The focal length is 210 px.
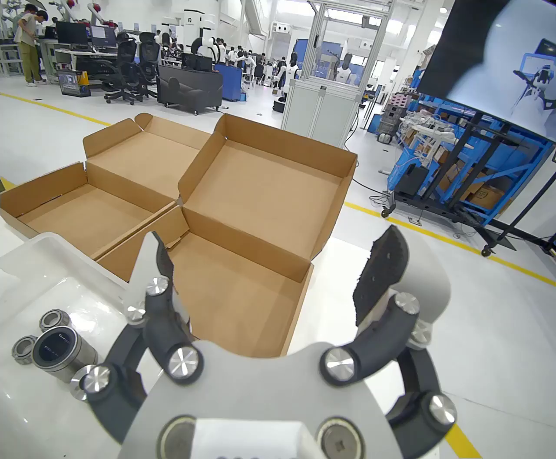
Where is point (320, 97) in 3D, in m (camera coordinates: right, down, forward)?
(0.645, -1.576, 2.577)

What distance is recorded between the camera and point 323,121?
2.703 m

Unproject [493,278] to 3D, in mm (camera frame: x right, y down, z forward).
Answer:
(1770, 444, 1490)

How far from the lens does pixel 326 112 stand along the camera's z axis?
2640 millimetres

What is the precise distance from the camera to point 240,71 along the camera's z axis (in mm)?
4501

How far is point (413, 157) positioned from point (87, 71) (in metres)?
4.963

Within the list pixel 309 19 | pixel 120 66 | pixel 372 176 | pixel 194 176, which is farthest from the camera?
pixel 309 19

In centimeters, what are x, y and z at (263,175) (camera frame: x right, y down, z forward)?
(-1.7, -10.7, 47.9)

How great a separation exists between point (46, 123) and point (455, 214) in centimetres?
423.0

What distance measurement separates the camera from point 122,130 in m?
0.600

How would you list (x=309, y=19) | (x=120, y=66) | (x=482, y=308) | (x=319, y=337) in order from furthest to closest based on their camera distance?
1. (x=309, y=19)
2. (x=120, y=66)
3. (x=482, y=308)
4. (x=319, y=337)

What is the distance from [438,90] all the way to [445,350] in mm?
1660

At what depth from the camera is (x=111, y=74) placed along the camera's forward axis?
10.659 ft

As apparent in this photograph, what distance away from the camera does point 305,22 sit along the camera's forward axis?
5.287m

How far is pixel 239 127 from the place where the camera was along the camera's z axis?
48.5cm

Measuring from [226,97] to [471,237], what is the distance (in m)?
5.112

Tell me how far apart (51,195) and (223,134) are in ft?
1.471

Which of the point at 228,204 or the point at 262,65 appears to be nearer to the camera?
the point at 228,204

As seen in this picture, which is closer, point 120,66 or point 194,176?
point 194,176

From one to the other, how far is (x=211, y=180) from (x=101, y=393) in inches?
18.02

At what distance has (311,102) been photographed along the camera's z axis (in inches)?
104.34

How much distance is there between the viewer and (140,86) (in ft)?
11.442
